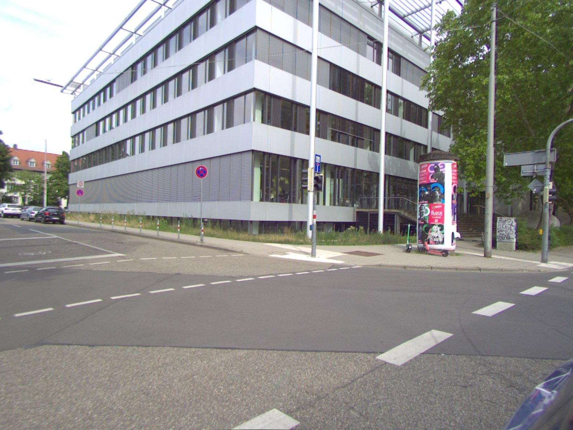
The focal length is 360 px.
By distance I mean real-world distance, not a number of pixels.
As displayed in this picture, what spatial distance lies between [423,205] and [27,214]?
34.9 m

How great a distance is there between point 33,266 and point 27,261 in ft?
2.83

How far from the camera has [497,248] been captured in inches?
731

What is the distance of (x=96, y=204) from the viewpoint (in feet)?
145

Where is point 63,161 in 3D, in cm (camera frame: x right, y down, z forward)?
(-4692, -1081, 7157)

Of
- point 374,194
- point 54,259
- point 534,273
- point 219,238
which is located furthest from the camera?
point 374,194

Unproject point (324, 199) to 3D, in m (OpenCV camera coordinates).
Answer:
(2.85, -1.17, 27.48)

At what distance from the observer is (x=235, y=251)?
14287mm

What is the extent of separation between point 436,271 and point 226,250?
790 cm

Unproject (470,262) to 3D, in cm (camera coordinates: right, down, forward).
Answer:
(631, 156, 1275)

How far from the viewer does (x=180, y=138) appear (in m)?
29.1

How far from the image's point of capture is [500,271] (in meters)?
11.4

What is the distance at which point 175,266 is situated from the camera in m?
9.20

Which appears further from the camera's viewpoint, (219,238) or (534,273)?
(219,238)

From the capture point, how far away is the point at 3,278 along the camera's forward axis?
23.6 ft

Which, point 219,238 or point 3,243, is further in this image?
point 219,238

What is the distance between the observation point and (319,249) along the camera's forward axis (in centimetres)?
1499

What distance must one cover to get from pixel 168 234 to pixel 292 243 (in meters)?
8.00

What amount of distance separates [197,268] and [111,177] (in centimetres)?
3762

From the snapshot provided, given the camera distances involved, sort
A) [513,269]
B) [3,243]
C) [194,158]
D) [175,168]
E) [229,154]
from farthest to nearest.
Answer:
[175,168] > [194,158] > [229,154] > [3,243] > [513,269]

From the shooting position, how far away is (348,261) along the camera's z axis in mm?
12304

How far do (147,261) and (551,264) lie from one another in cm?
1420

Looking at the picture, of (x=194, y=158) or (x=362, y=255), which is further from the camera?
(x=194, y=158)
